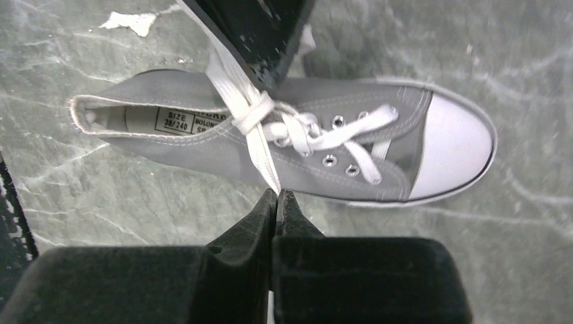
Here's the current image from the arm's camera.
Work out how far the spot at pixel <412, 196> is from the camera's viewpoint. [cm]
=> 19.4
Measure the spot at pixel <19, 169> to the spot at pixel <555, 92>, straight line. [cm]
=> 41.3
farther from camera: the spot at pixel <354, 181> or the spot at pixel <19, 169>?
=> spot at pixel <19, 169>
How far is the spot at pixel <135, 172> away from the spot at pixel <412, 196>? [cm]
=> 20.3
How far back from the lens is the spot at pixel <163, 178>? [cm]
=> 22.6
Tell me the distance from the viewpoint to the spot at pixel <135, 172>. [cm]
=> 22.5
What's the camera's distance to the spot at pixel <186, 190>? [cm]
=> 22.7
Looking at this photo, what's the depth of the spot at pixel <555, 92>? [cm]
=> 21.9
